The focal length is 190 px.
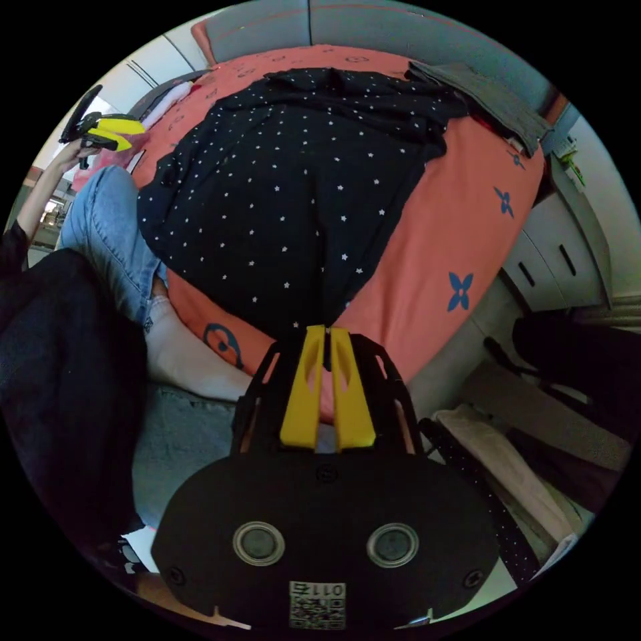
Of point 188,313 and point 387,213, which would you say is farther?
point 188,313

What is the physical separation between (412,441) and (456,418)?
779mm

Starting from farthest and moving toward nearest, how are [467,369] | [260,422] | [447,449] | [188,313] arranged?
[467,369] > [447,449] > [188,313] > [260,422]

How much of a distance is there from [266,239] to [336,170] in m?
0.119

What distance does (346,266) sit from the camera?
18.2cm

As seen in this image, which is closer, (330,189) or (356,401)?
(356,401)

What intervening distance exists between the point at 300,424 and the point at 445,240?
226 mm

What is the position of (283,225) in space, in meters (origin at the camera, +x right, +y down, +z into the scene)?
(-0.039, -0.113, 0.192)

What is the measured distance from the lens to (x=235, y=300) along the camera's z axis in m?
0.212

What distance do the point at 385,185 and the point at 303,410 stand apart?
0.761ft

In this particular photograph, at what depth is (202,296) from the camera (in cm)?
22.8

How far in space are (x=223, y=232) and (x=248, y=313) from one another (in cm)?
11.2

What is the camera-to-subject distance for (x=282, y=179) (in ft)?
0.616

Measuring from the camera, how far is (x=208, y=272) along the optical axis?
0.709 feet

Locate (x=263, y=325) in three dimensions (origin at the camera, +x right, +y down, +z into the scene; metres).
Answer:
(-0.062, -0.001, 0.208)

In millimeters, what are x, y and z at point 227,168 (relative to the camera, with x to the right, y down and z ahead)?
(-138, -238, 204)

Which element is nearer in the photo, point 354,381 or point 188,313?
point 354,381

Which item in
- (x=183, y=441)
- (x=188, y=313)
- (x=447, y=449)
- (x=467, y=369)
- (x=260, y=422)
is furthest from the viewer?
(x=467, y=369)

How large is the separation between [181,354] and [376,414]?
0.847 feet

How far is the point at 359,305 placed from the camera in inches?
7.49

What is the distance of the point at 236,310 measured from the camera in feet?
0.701

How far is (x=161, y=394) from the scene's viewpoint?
0.180 meters

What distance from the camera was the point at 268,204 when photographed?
0.193m
